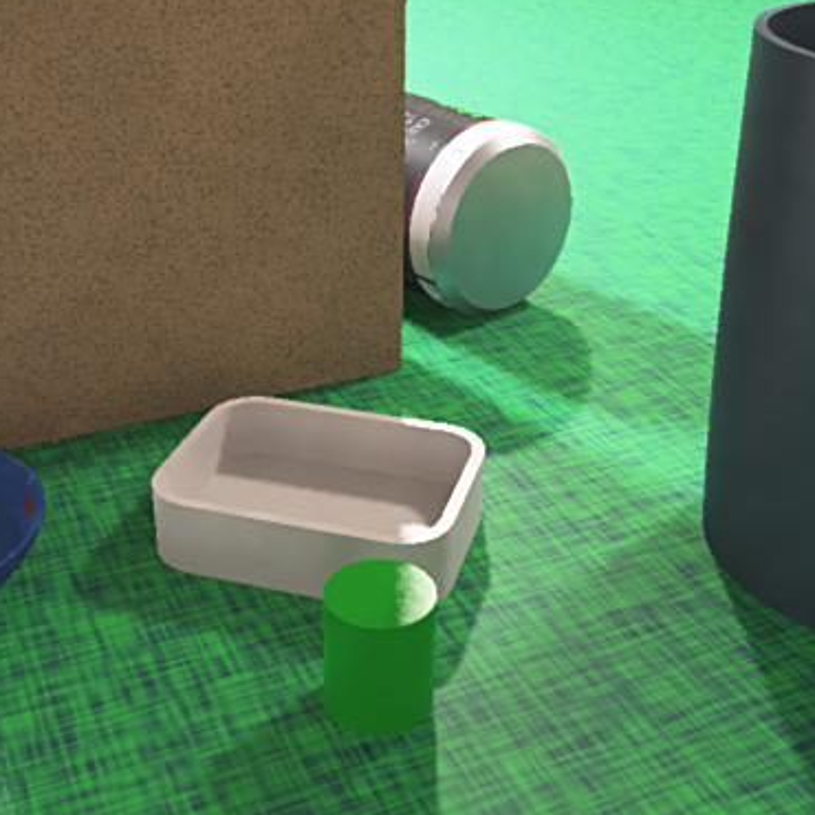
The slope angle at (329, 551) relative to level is 90 degrees.
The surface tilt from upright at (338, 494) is 90 degrees.
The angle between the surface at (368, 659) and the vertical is 0 degrees.
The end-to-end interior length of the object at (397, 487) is 7 cm.
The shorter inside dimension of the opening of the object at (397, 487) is 5 cm.
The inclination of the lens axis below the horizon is 28 degrees.
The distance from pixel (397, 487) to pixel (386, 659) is 9 cm.
